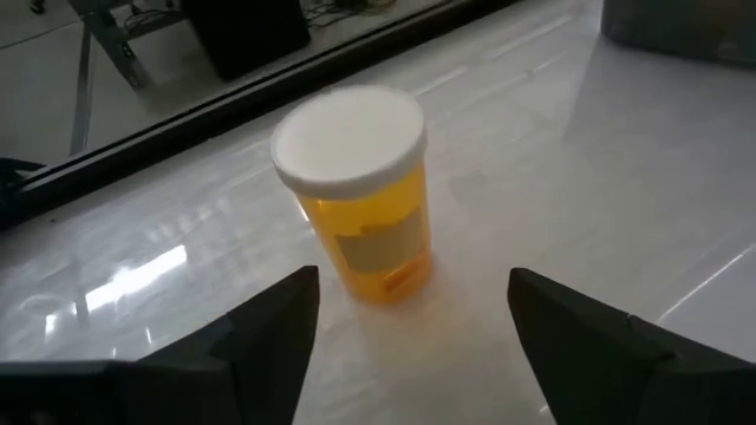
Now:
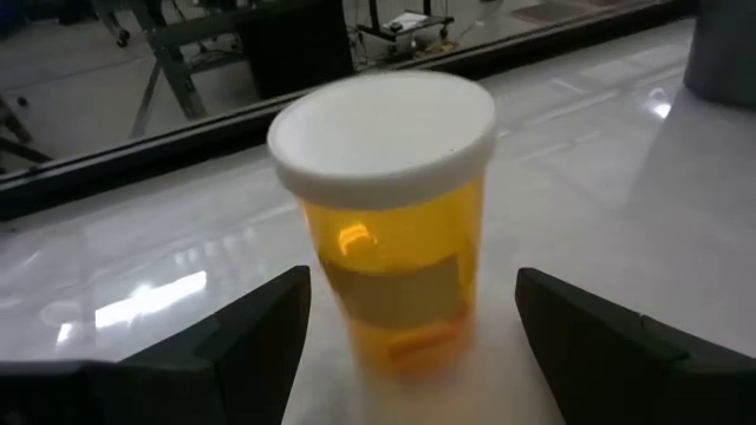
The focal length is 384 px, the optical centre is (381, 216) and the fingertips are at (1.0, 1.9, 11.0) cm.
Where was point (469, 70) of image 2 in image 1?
[427, 31]
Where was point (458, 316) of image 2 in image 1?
[421, 251]
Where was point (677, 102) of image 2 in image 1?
[597, 48]
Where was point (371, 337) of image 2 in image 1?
[366, 279]
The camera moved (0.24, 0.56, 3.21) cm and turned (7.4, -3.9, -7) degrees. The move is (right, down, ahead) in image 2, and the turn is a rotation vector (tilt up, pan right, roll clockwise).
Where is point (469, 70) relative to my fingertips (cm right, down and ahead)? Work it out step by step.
In image 1: (427, 31)
Lens distortion: small
Without the rotation = (427, 31) rotated by (-7.4, 3.9, 7) degrees = (469, 95)
Shift in y = 95 - 70 = 25 px
Pixels from centre = 95 - 216 = -121 px
Depth = (focal length * move down - pixels from centre * move ahead) / shift = (384 * 0.56 - (-121) * 3.21) / 25 = (215.04 - (-388.41)) / 25 = 603.45 / 25 = 24.1 cm
Right of the camera = (x - centre x) * depth / focal length = (469 - 381) * 24.1 / 384 = 5.5 cm
Down from the camera = (y - centre y) * depth / focal length = (70 - 216) * 24.1 / 384 = -9.2 cm
Offset = (right, down, depth) - fingertips = (5.5, -9.2, 24.1) - (1.0, 1.9, 11.0) = (4.5, -11.1, 13.1) cm
Between the fingers? no
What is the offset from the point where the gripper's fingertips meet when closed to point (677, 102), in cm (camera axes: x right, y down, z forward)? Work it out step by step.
In image 1: (597, 48)
Lens distortion: small
Without the rotation = (597, 48) rotated by (-7.4, 3.9, 7) degrees = (639, 127)
Shift in x = 639 - 677 = -38 px
Pixels from centre = 639 - 381 = 258 px
Depth = (focal length * move right - pixels from centre * move ahead) / shift = (384 * 0.24 - 258 * 3.21) / (-38) = (92.16 - 828.18) / (-38) = -736.02 / (-38) = 19.4 cm
Right of the camera ≈ 15.2 cm
Down from the camera ≈ -5.8 cm
Offset = (right, down, depth) - fingertips = (15.2, -5.8, 19.4) - (1.0, 1.9, 11.0) = (14.2, -7.7, 8.4) cm
Between the fingers? no
